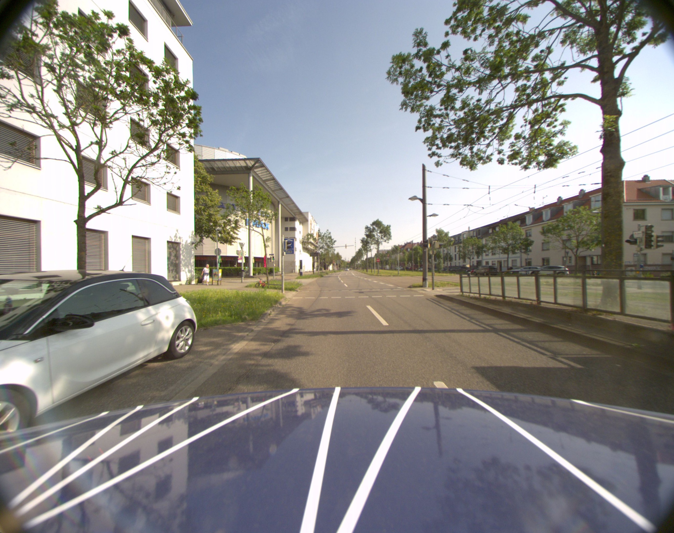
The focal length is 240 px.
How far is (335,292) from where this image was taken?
623 inches

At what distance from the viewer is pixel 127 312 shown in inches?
124

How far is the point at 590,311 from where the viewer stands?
5.21 meters

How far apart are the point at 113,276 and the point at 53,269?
8.60 ft

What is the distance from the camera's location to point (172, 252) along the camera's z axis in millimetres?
17326

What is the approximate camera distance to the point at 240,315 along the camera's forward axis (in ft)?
23.7

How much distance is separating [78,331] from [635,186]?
5842 centimetres

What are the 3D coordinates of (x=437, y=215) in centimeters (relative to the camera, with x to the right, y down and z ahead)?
(674, -362, 1607)

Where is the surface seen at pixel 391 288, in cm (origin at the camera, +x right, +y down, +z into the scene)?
(397, 145, 1764)

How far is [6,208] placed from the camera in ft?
28.8

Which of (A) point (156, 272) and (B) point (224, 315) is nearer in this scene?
(B) point (224, 315)

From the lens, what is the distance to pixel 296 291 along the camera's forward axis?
1696 centimetres

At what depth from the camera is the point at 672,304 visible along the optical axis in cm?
372

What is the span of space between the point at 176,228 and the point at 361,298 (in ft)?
48.3

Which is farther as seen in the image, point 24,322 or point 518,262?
point 518,262

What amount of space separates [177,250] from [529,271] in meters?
42.8

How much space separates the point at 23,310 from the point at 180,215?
60.4 feet

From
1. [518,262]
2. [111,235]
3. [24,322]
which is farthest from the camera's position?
[518,262]

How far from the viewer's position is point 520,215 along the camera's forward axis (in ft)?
186

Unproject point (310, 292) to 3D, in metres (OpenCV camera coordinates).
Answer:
(-1.89, 1.63, 16.36)

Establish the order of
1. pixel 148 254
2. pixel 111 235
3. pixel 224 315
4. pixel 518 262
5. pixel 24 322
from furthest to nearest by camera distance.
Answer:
pixel 518 262 > pixel 148 254 > pixel 111 235 > pixel 224 315 > pixel 24 322

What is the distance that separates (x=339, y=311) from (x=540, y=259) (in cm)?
5416
